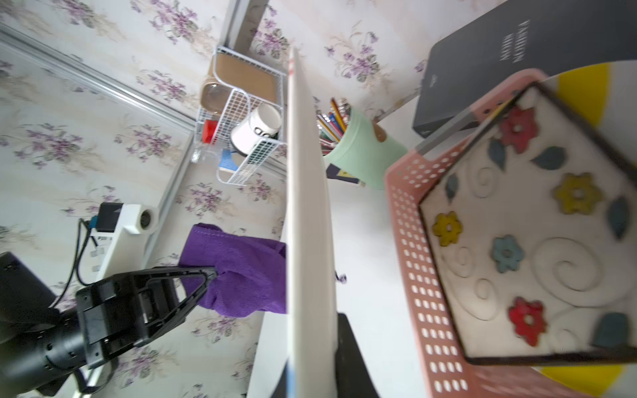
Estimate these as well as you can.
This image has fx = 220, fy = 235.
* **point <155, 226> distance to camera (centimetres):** 26.4
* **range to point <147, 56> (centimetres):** 57.9
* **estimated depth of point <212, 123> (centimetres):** 64.8
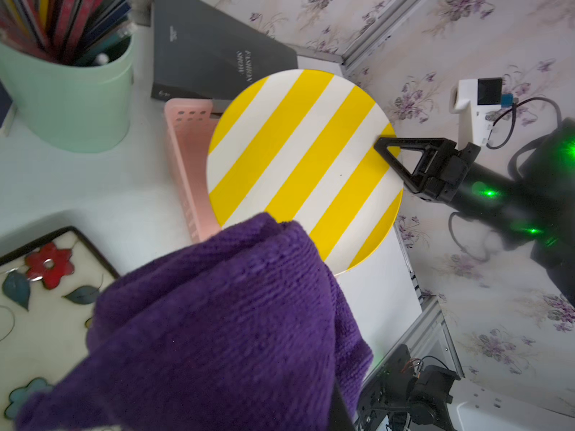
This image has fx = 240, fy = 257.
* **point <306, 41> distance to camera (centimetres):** 63.4
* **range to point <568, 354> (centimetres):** 52.1
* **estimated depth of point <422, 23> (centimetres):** 59.0
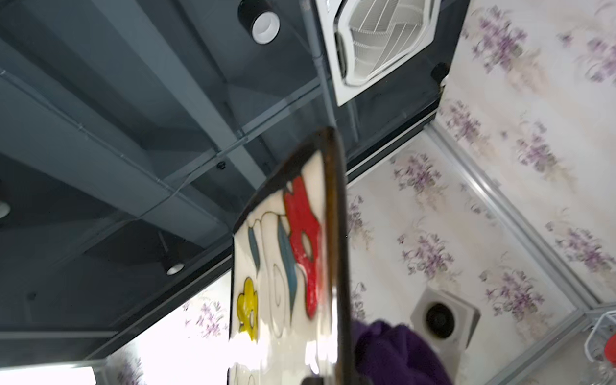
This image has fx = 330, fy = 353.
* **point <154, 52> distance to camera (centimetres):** 192.8
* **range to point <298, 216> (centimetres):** 11.8
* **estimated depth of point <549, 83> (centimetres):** 50.8
